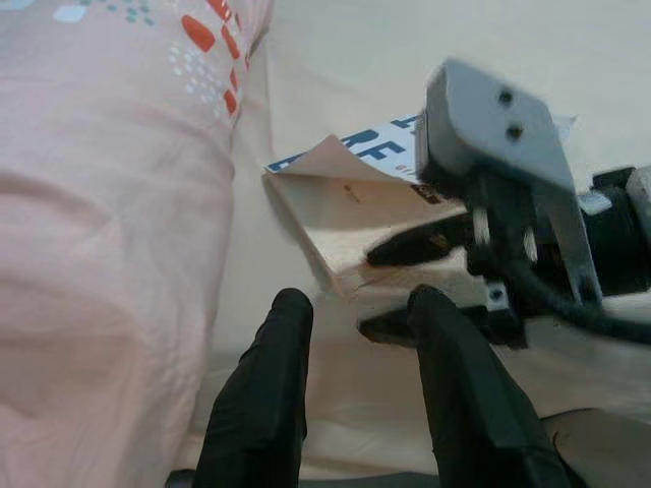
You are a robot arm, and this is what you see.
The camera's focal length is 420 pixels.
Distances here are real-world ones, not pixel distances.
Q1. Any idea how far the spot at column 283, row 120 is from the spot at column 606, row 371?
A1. around 12.4 inches

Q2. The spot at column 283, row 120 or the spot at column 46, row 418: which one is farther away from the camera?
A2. the spot at column 283, row 120

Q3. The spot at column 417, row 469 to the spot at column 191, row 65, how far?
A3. around 12.5 inches

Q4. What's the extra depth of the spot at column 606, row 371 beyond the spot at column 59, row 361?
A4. around 3.0 inches

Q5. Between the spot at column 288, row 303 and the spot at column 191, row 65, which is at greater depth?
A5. the spot at column 191, row 65

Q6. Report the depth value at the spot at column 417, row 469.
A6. around 11.3 inches

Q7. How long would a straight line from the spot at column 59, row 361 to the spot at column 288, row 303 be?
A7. around 4.8 inches

